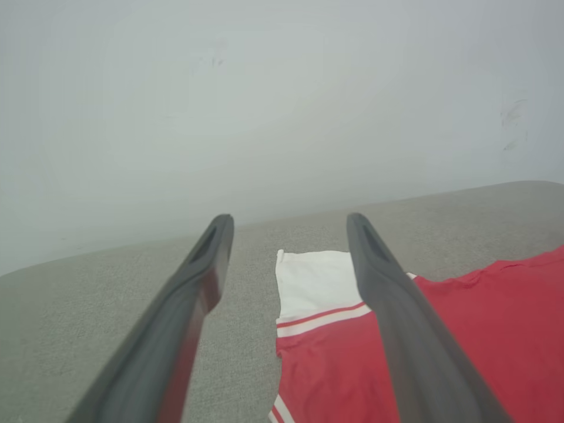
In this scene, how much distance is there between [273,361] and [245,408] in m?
0.043

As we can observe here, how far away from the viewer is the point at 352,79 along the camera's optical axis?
57.7 cm

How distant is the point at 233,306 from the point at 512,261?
33.9 centimetres

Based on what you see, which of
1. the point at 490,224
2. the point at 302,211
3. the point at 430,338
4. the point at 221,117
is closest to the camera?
the point at 430,338

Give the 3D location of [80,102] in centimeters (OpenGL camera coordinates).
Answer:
(-35.9, 19.5, -51.9)

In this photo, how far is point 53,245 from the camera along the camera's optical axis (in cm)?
63.6

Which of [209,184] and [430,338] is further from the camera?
[209,184]

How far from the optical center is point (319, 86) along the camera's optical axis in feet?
1.882

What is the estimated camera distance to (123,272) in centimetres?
39.4

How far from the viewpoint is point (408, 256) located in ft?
1.181

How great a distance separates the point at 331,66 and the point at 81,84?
0.457 meters

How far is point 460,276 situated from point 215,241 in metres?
0.326

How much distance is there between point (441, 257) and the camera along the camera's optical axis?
1.155ft

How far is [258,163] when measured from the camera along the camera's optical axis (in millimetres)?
623

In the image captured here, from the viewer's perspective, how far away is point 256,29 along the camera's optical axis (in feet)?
1.677

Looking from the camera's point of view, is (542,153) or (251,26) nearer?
(251,26)

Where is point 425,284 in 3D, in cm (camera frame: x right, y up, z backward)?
(15.8, -8.0, -30.9)

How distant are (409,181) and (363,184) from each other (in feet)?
0.423

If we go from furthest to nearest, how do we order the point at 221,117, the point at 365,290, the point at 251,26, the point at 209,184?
the point at 209,184, the point at 221,117, the point at 251,26, the point at 365,290

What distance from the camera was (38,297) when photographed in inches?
14.44

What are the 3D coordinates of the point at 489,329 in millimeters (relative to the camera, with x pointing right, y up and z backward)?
(195, -112, -257)

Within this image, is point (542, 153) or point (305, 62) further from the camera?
point (542, 153)

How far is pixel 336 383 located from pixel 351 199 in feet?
1.699
